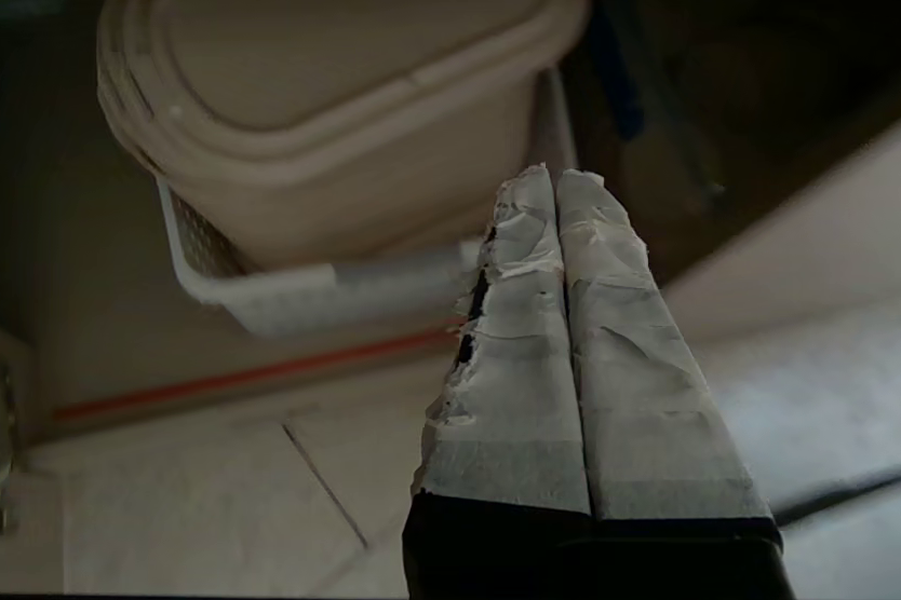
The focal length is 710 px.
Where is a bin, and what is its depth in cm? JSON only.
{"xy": [321, 110], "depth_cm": 33.2}
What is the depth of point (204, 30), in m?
0.331
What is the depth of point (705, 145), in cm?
49.0
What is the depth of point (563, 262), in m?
0.104
